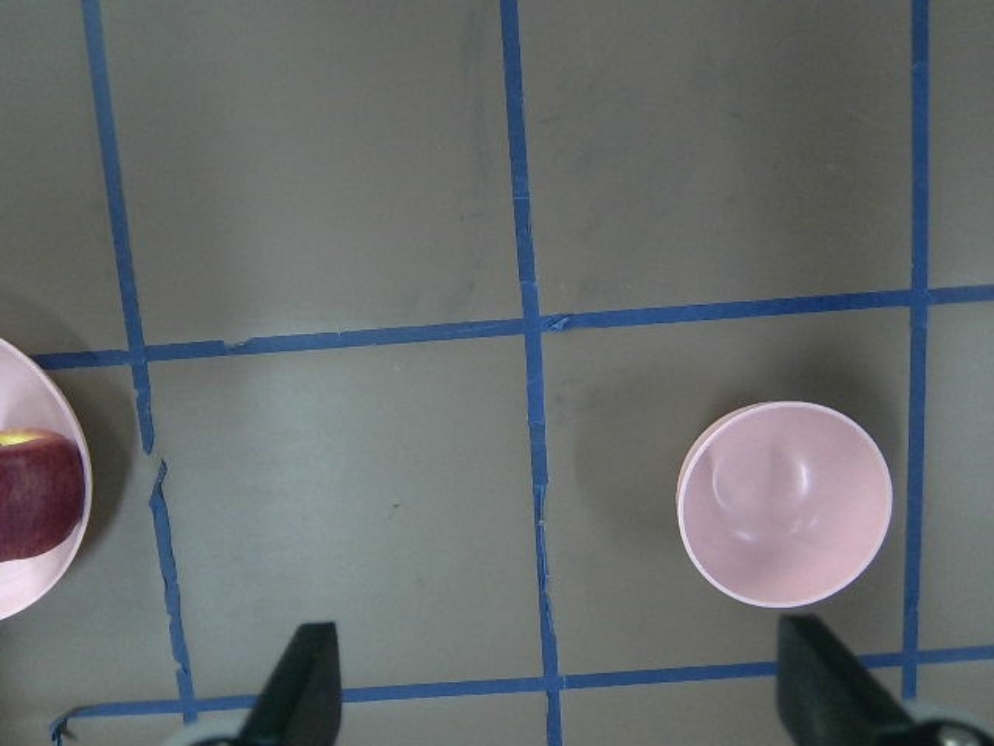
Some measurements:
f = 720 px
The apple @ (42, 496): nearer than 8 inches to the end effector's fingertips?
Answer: No.
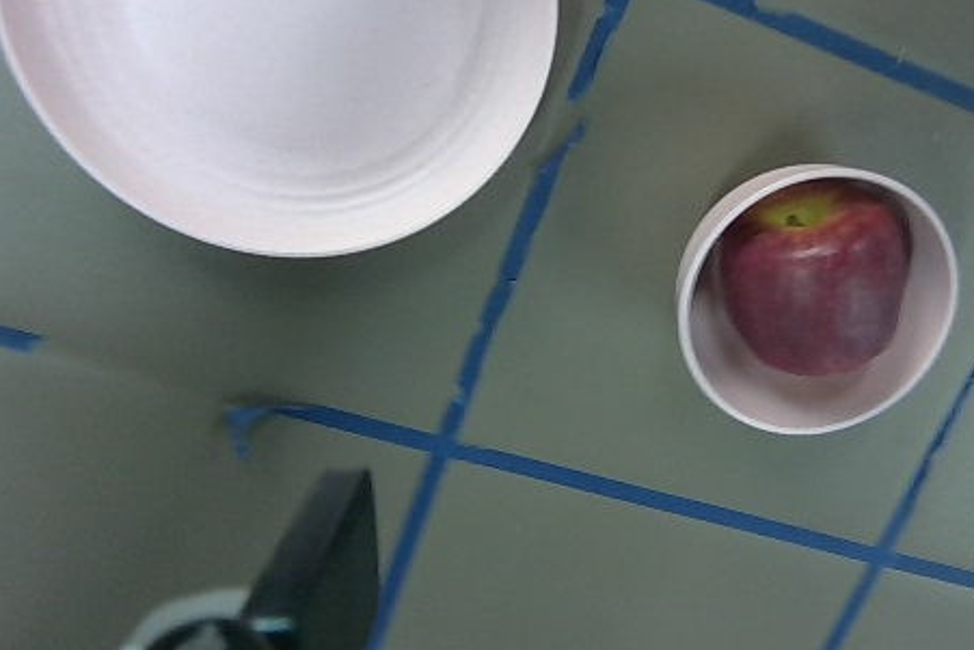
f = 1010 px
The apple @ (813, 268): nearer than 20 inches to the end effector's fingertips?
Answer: Yes.
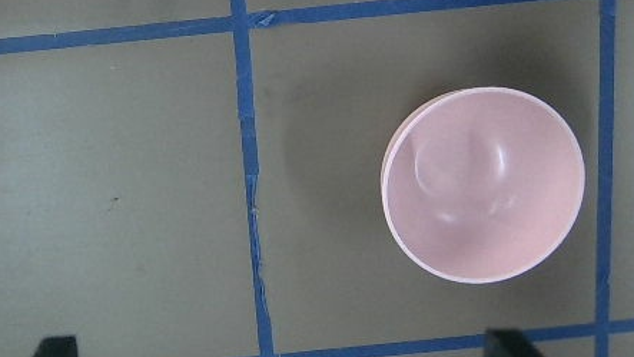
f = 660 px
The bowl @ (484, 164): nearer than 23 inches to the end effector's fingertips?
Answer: Yes.
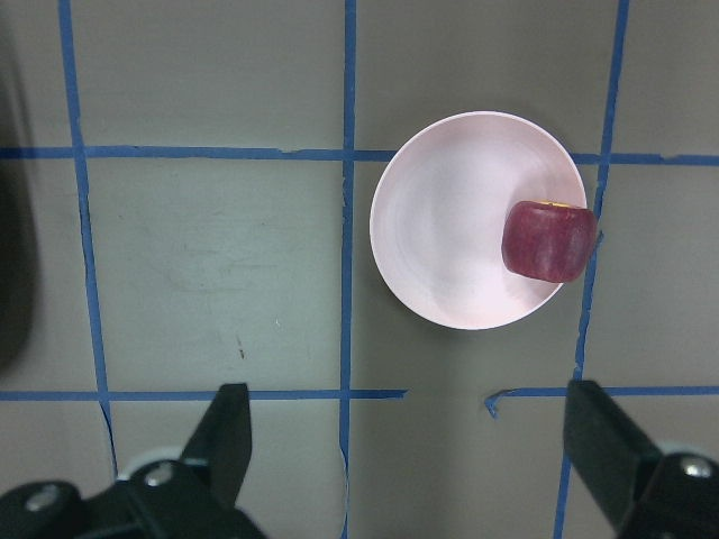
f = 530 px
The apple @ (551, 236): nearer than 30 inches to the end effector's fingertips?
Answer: Yes.
